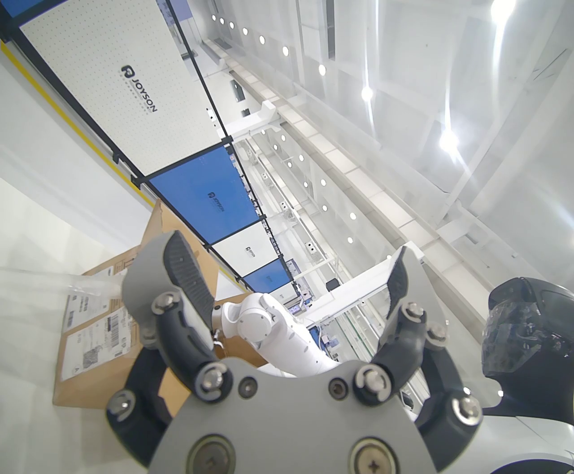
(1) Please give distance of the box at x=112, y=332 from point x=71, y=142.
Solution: about 210 cm
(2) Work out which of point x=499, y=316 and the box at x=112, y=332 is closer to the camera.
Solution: the box at x=112, y=332
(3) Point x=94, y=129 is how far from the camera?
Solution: about 183 cm
